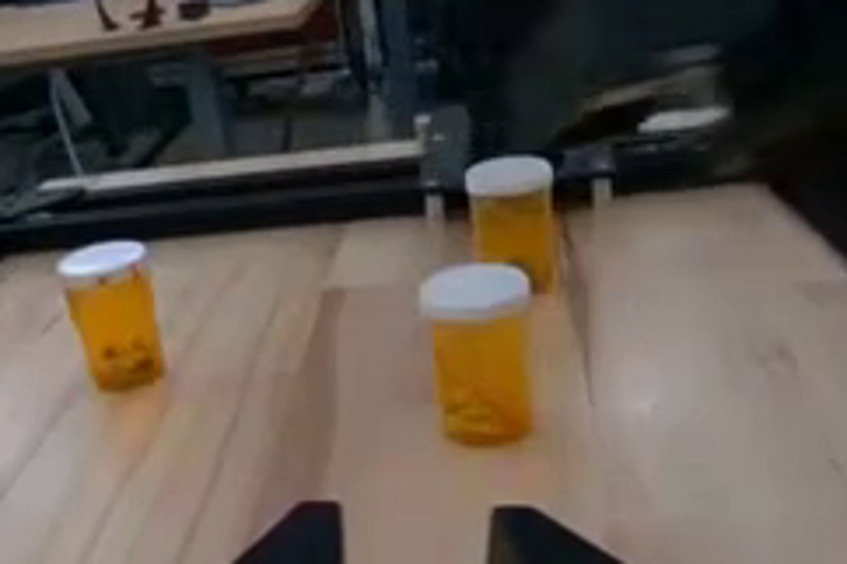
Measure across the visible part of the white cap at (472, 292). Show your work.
Physical size ≈ 4.4 cm
Endpoints: (421, 292), (530, 292)
Size in the image = 530 - 421 = 109 px
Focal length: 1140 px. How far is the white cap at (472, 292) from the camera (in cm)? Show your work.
Distance from the camera = focal length · physical size / size in the image = 1140 · 4.4 / 109 = 46.0 cm
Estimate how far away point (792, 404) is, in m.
0.48
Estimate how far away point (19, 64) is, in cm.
209.3
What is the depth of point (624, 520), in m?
0.42
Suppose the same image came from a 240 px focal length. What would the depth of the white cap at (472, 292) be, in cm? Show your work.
Distance from the camera = focal length · physical size / size in the image = 240 · 4.4 / 109 = 9.7 cm
